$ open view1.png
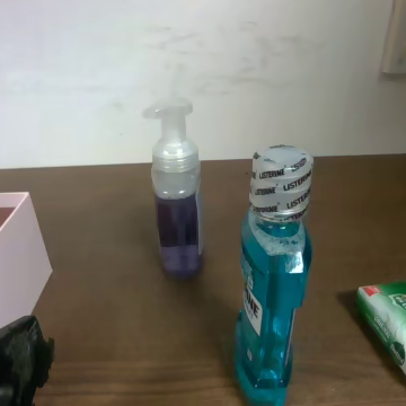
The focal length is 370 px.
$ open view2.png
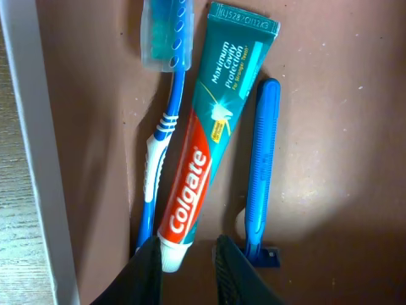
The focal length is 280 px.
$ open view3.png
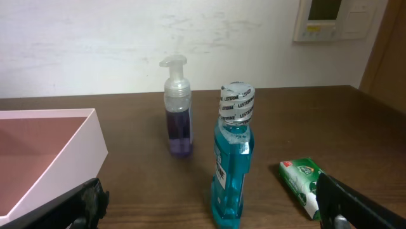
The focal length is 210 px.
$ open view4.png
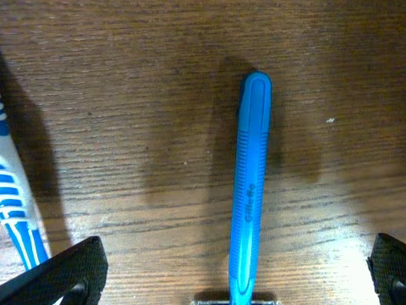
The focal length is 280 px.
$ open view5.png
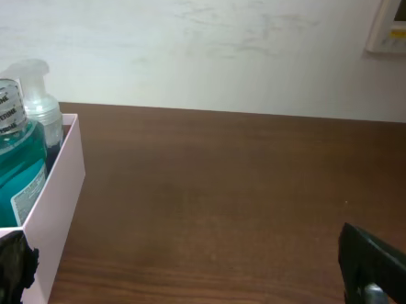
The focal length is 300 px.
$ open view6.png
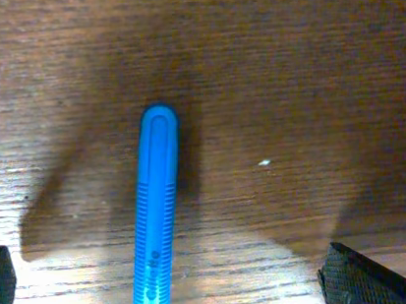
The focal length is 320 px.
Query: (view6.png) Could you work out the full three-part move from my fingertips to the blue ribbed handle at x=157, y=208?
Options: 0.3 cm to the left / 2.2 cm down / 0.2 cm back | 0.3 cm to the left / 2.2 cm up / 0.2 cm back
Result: 0.3 cm to the left / 2.2 cm up / 0.2 cm back
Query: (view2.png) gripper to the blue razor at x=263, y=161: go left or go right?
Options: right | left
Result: right
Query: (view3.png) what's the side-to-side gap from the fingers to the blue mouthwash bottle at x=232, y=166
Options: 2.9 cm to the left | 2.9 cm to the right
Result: 2.9 cm to the right
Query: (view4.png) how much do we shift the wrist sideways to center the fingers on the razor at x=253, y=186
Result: 0.5 cm to the right.
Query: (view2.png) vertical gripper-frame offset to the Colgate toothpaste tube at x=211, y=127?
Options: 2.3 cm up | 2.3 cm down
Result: 2.3 cm up
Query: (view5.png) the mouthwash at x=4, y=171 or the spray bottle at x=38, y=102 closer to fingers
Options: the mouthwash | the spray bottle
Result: the mouthwash
